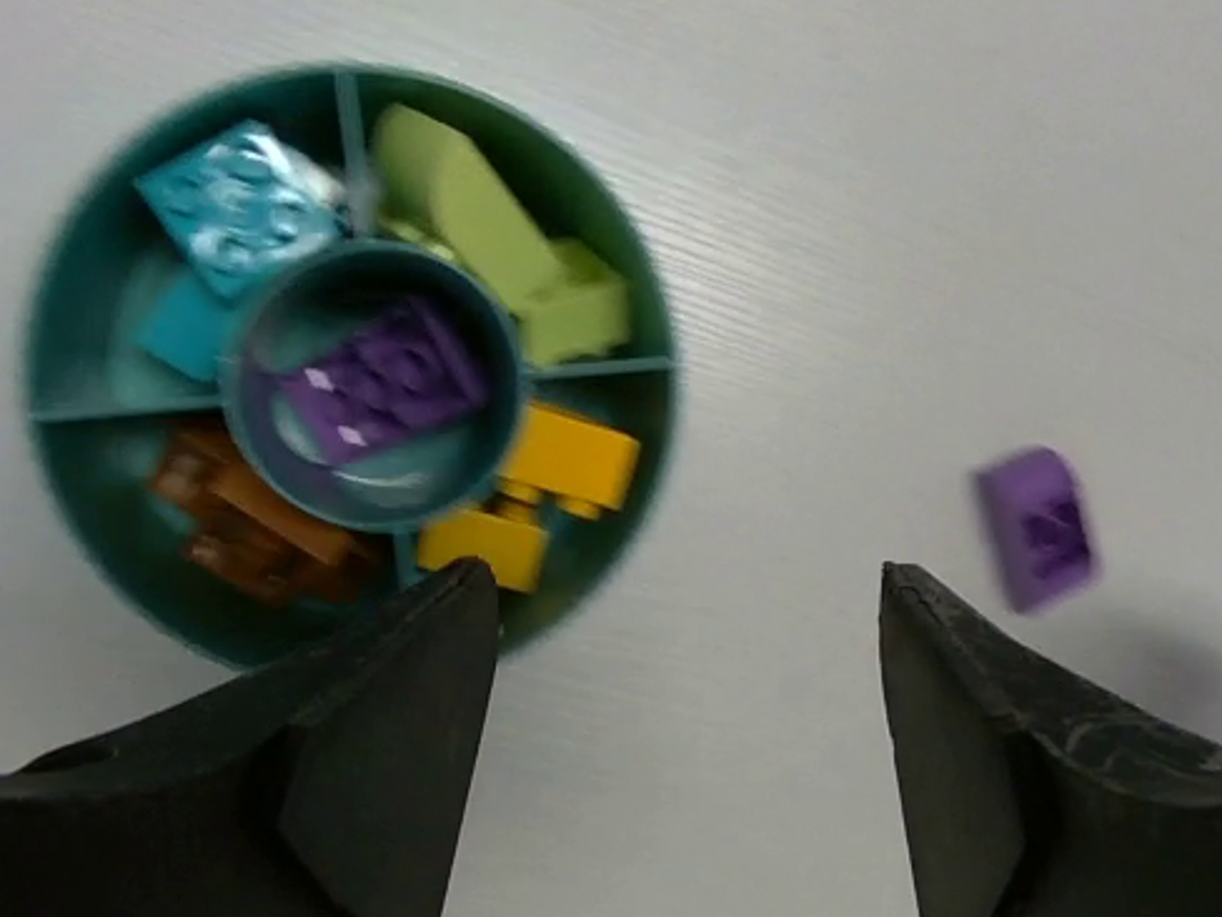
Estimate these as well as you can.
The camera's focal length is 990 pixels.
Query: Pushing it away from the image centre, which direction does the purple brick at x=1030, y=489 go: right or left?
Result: Right.
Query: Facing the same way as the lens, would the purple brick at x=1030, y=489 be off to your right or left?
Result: Right.
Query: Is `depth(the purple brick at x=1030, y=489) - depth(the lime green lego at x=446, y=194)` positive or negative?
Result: Positive.
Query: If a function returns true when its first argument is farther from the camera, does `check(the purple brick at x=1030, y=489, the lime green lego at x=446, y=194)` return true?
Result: Yes.
